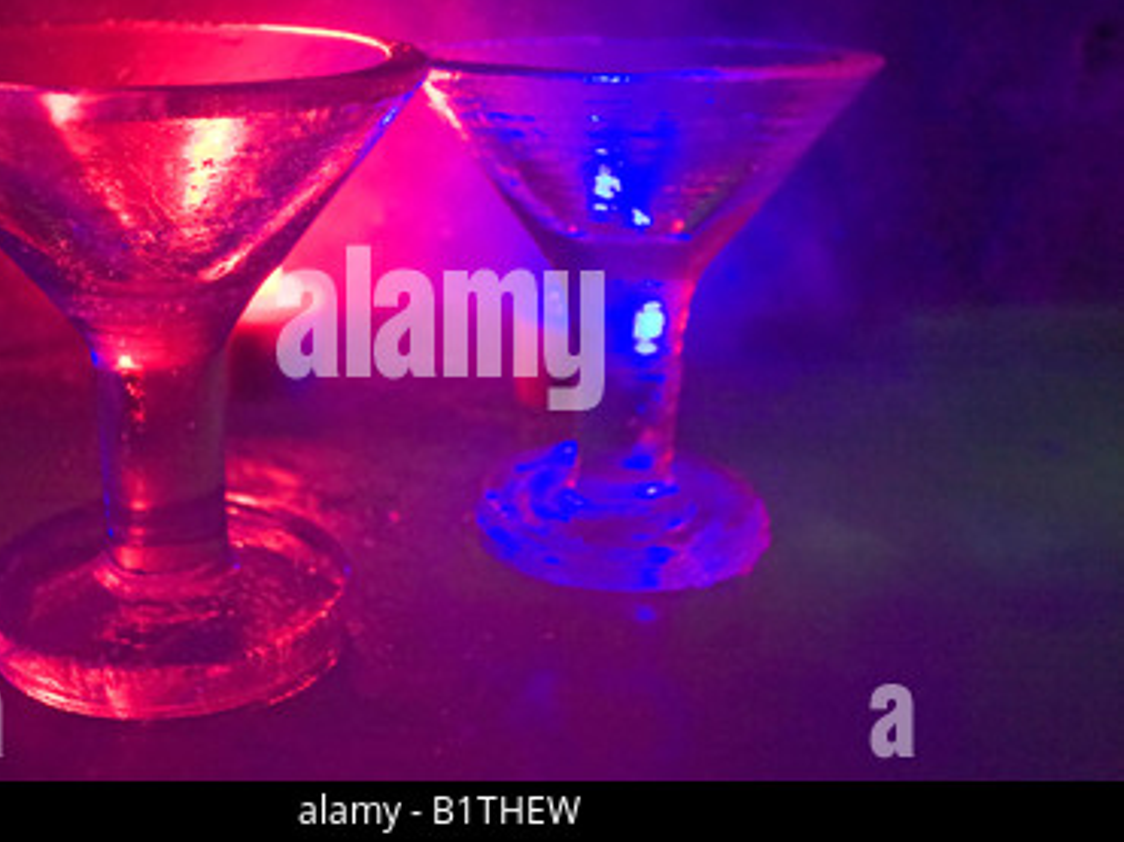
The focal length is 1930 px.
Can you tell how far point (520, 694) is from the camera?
35.1 cm
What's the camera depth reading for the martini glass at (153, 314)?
35.4 cm
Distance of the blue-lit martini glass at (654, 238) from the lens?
39.8 cm
